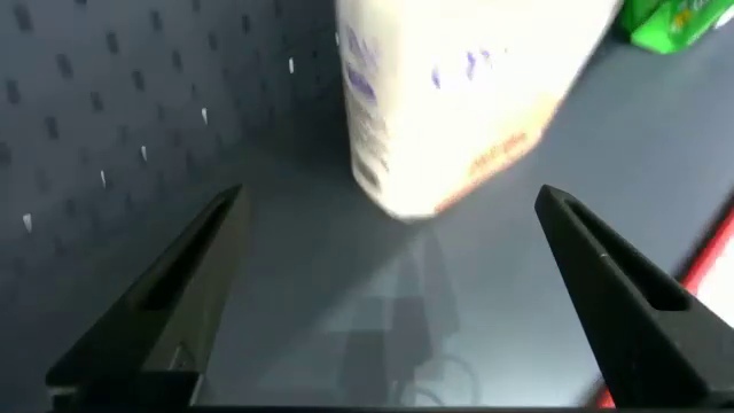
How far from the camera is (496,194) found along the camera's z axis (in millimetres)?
262

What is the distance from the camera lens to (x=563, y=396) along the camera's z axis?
0.196 meters

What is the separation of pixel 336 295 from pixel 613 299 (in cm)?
16.3

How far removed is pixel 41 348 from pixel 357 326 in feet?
0.623

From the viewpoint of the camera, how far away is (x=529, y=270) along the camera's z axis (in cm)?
23.2

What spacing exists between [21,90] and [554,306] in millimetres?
308

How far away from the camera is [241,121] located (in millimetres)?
291

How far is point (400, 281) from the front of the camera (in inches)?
9.19

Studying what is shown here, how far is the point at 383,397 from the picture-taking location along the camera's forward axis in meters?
0.203

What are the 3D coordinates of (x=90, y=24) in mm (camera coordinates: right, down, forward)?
(-141, -99, 192)

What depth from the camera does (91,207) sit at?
0.824 ft

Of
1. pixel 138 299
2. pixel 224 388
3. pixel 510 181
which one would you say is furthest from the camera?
pixel 510 181

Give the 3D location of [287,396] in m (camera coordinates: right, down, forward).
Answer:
(-0.041, 0.096, 0.204)

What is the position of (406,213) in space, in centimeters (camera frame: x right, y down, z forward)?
(2.8, -0.2, 25.5)

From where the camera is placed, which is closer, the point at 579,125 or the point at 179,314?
the point at 179,314

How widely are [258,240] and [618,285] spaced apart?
213 millimetres

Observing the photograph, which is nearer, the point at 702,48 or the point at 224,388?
the point at 224,388

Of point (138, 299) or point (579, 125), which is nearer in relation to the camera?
point (138, 299)

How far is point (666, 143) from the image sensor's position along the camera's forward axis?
0.894ft

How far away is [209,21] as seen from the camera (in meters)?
0.229

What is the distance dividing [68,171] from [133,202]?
1.76 inches

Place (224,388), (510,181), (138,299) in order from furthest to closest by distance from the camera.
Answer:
(510,181), (224,388), (138,299)

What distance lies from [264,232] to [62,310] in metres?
0.133
